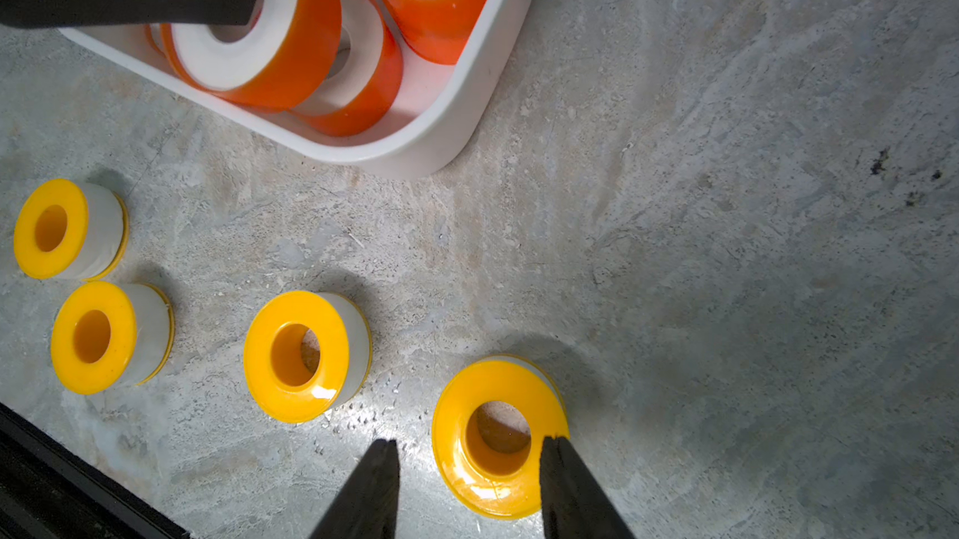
By my estimate, the yellow sealing tape roll @ (493, 479) is 0.153 m from the camera.
Aligning the claw with the yellow sealing tape roll @ (493, 479) in the gripper's own frame takes 0.013 m right and 0.060 m down.
